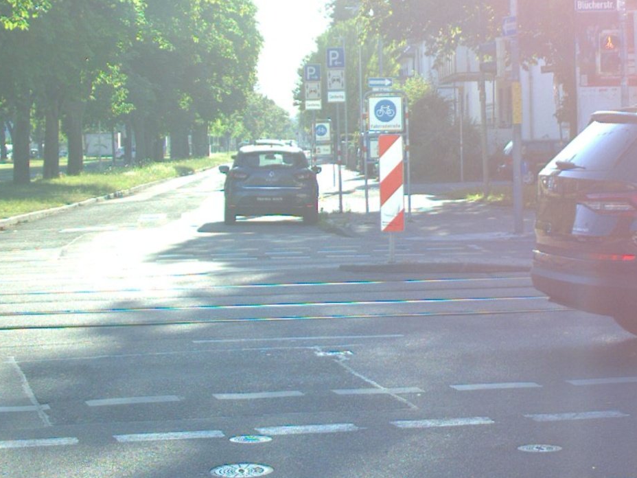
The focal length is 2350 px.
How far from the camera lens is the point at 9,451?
11509mm

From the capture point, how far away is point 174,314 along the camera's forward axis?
1884cm

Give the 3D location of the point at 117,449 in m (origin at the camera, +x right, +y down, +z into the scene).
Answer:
(-0.97, 1.01, 11.45)

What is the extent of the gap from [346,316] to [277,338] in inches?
68.0

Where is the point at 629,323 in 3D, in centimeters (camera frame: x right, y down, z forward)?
(188, 51, 1416)

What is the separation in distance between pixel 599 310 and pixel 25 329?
5383mm

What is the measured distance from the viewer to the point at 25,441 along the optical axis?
1184 cm

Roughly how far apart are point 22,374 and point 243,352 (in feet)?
5.35

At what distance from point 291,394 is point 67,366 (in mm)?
2157

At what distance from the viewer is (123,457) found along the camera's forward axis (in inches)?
441

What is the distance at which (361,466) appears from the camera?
10793 mm

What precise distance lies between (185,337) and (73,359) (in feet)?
4.20

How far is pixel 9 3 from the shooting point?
5249 centimetres

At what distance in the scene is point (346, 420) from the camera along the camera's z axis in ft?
40.3

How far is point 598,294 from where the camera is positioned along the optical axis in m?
14.1

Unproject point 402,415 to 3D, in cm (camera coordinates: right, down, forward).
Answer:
(45, 93, 1252)

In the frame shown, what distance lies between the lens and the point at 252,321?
1804 centimetres
